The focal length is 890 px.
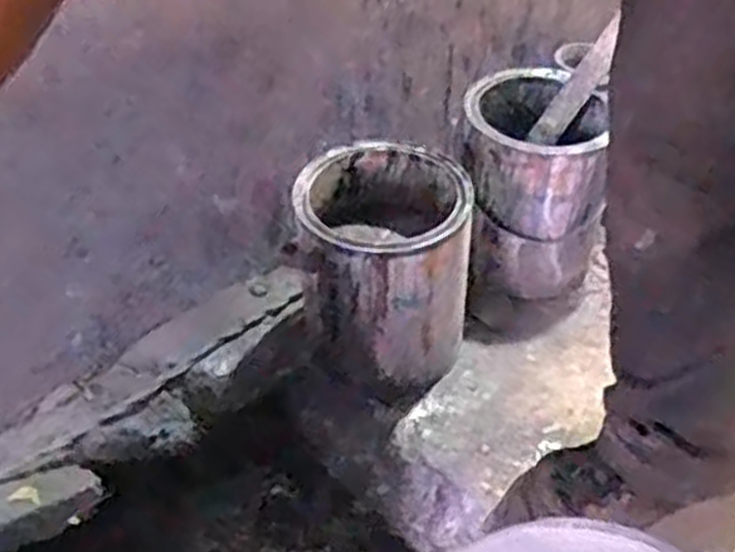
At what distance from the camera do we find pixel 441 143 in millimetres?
1158

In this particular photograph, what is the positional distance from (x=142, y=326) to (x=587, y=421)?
473 mm

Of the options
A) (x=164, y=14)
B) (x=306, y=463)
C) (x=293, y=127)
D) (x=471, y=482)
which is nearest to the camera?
(x=164, y=14)

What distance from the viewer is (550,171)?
0.881 meters

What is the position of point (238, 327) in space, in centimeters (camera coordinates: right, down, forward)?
(-14.6, 5.9, 101.3)

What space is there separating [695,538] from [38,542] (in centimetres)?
61.9

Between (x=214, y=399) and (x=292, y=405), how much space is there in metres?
0.118

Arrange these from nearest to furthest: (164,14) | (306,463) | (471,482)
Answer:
1. (164,14)
2. (471,482)
3. (306,463)

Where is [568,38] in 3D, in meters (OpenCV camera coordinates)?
(0.276, -0.327, 1.207)

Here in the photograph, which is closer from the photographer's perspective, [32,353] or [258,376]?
[32,353]

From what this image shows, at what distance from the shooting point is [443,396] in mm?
912

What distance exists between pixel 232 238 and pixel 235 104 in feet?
0.541

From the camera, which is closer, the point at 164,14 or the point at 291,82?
the point at 164,14

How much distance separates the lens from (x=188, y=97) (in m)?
0.829

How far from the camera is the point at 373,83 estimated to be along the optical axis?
100.1 centimetres

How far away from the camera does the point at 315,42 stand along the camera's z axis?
89.3 cm

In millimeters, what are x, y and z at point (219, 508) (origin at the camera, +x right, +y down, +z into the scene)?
(-178, 280, 1076)

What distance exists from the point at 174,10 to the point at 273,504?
588mm

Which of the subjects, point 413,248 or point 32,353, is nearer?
point 413,248

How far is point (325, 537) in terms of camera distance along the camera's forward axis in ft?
3.377

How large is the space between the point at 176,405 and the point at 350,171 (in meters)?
0.308

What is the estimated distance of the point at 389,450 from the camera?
0.908 m

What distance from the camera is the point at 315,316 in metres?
0.876
